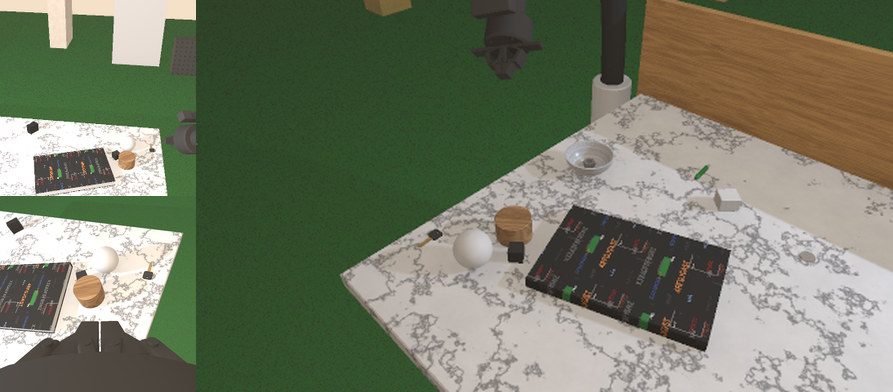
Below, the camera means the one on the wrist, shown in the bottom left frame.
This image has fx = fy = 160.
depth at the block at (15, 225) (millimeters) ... 508
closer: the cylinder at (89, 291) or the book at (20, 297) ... cylinder
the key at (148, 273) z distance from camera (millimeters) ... 324
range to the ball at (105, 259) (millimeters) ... 307
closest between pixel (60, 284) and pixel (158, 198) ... pixel (60, 284)
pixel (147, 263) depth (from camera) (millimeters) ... 341
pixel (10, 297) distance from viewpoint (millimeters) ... 355
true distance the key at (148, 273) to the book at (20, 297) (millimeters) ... 285
